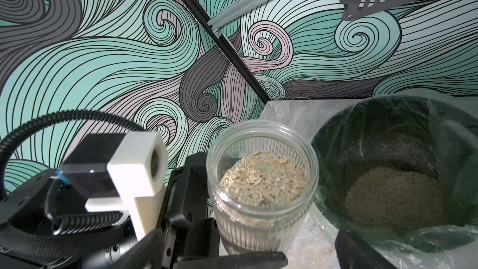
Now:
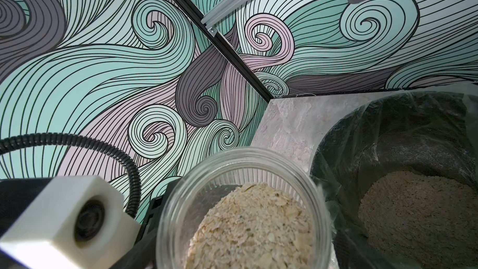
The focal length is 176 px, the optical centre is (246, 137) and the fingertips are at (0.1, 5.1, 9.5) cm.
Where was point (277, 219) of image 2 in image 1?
[281, 170]
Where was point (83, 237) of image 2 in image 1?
[152, 175]
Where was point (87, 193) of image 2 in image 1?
[155, 142]
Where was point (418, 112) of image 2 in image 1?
[394, 113]
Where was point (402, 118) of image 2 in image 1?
[383, 118]
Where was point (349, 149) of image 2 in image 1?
[338, 143]
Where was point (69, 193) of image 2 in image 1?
[143, 140]
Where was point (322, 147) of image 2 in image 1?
[316, 139]
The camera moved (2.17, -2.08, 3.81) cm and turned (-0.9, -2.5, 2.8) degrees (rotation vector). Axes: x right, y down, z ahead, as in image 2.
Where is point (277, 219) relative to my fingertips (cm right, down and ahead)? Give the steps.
Match in image 1: (281, 170)
Lens distortion: small
Without the rotation = (281, 170) rotated by (0.9, 2.5, -2.8) degrees = (290, 166)
Disparity in y = 166 - 219 = -53 px
Pixels from centre = 166 - 137 = 29 px
Depth = (focal length × move down - pixels from centre × move ahead) / disparity = (176 × (-2.08) - 29 × 3.81) / (-53) = (-366.08 - 110.49) / (-53) = -476.57 / (-53) = 9.0 cm
Right of the camera ≈ 1.6 cm
Down from the camera ≈ 3.9 cm
Offset = (right, down, depth) - fingertips = (1.6, 3.9, 9.0) - (0.1, 5.1, 9.5) = (1.5, -1.2, -0.5) cm
Would the fingertips close on that exact spot? maybe
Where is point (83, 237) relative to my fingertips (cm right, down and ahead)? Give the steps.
Match in image 1: (152, 175)
Lens distortion: small
Without the rotation = (152, 175) rotated by (0.9, 2.5, -2.8) degrees = (164, 176)
Disparity in x = 164 - 83 = 81 px
Pixels from centre = 164 - 246 = -82 px
Depth = (focal length × move right - pixels from centre × move ahead) / disparity = (176 × 2.17 - (-82) × 3.81) / 81 = (381.92 - (-312.42)) / 81 = 694.34 / 81 = 8.6 cm
Right of the camera ≈ -8.0 cm
Down from the camera ≈ 4.5 cm
Offset = (right, down, depth) - fingertips = (-8.0, 4.5, 8.6) - (0.1, 5.1, 9.5) = (-8.1, -0.6, -0.9) cm
Would the fingertips close on that exact spot? no
